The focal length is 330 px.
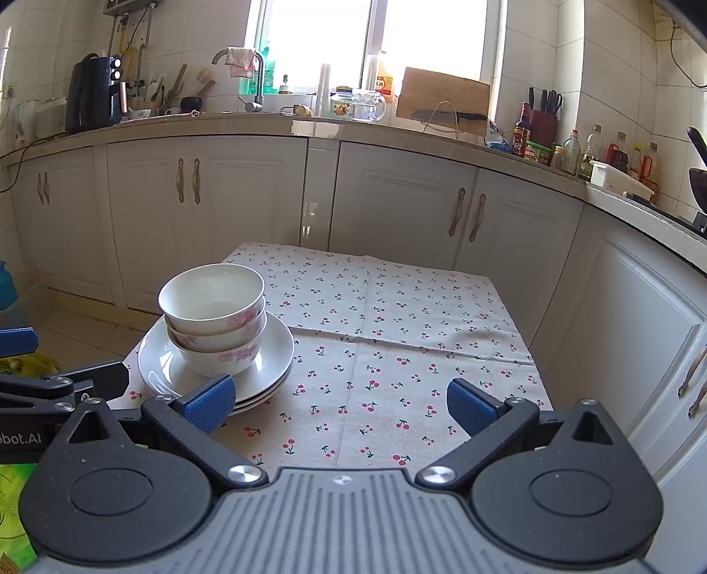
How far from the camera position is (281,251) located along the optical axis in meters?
0.680

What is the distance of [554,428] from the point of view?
0.238 ft

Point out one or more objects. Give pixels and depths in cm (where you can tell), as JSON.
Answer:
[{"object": "small table", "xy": [397, 336], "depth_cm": 47.0}, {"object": "bowls", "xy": [212, 318]}]

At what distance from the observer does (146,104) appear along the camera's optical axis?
108.7 centimetres

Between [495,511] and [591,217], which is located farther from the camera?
[591,217]

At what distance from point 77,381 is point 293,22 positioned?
5.233 ft

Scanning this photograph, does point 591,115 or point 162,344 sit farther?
point 591,115

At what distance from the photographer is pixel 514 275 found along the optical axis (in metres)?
0.914

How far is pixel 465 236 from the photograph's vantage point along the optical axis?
87.8 centimetres

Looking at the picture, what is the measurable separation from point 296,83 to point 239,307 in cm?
126.9

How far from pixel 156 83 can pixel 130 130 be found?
1.826 ft

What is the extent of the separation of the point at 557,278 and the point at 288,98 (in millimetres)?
1225

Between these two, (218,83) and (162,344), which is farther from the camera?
(218,83)

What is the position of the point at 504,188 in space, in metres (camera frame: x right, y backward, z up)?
(0.446, -0.788, 0.316)

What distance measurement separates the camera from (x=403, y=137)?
0.727 meters

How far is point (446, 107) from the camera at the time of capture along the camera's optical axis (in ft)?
3.382

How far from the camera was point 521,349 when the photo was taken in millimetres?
461

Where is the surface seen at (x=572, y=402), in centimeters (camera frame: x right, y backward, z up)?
(65.3, -73.6, -28.1)
